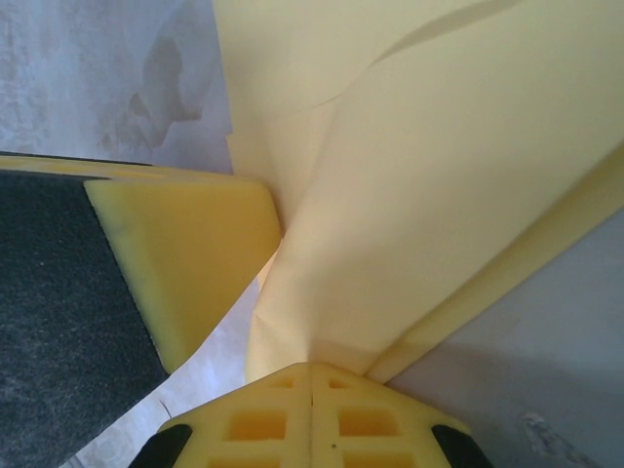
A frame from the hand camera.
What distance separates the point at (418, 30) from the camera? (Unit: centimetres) 6.2
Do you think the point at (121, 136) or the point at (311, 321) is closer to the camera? point at (311, 321)
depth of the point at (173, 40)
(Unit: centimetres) 11.0
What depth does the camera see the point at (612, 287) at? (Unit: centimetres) 5.1
